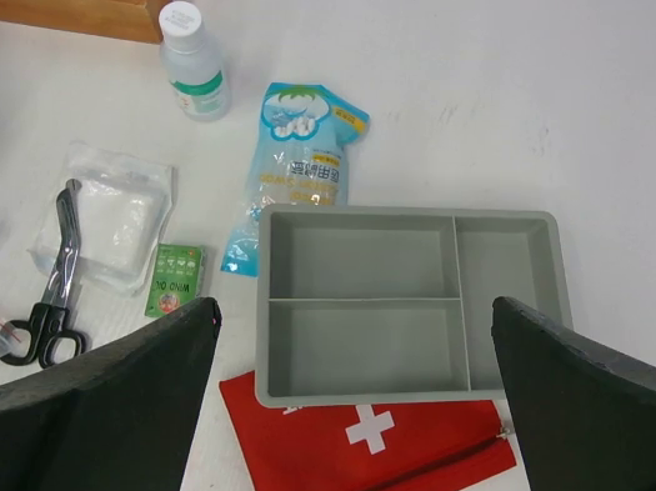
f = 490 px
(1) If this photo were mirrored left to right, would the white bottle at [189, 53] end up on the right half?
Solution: yes
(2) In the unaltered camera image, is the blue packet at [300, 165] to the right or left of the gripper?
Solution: left
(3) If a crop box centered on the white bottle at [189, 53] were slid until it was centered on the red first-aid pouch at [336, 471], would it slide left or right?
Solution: right
